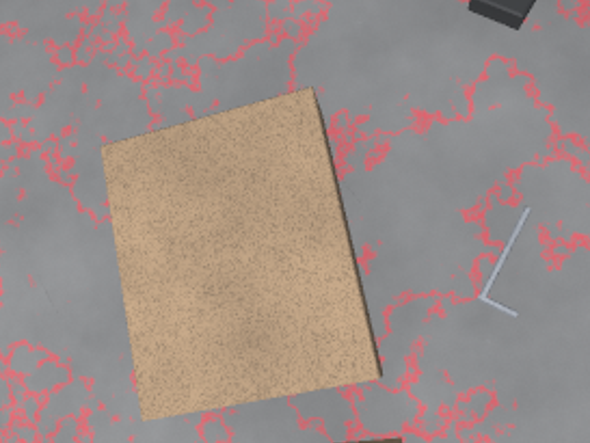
Input: Can you tell how far the box at [236, 260] is from the camera in cm?
Output: Close to 35.3 centimeters.
Input: Can you tell how far the hex key at [500, 264] is from the camera in cm?
Output: Close to 37.6 centimeters.
Input: Can you tell how far pixel [325, 150] is from the camera in cm?
Output: Close to 35.6 centimeters.
Input: Can you tell how far pixel [234, 81] is from the camera in cm?
Output: Close to 42.3 centimeters.
Input: Can you tell how far pixel [44, 61] is from the camera in cm?
Output: Close to 44.8 centimeters.
Input: Can you tell how far pixel [418, 42] is from the camera in cm?
Output: Close to 40.9 centimeters.
